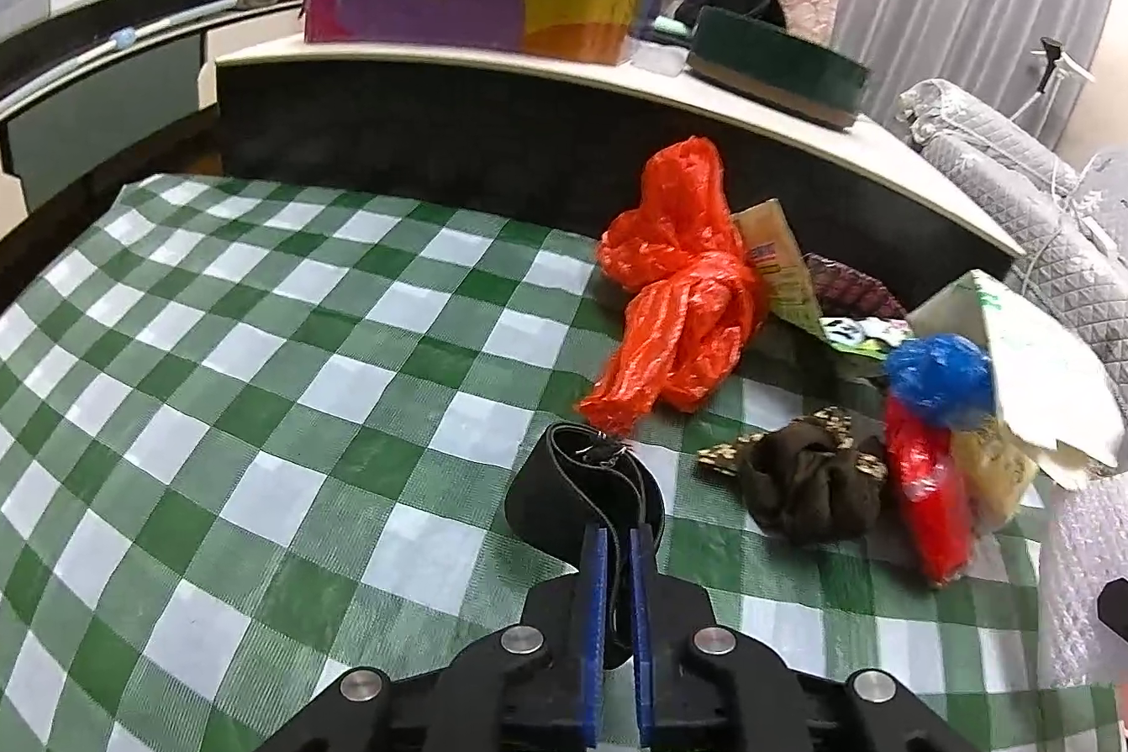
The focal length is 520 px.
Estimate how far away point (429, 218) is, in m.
0.28
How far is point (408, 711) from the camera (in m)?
0.06
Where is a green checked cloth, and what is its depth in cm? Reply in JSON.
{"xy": [239, 444], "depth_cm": 15.5}
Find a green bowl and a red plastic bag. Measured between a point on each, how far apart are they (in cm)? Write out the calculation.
Green bowl: at (756, 60), depth ~ 28.3 cm
Red plastic bag: at (677, 250), depth ~ 21.6 cm
Difference in the image plane ~ 17.9 cm
Depth difference = 28.3 - 21.6 = 6.7 cm
Distance = sqrt(difference in the image plane**2 + depth difference**2) = sqrt(17.9**2 + 6.7**2) = 19.1 cm
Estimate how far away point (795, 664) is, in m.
0.15
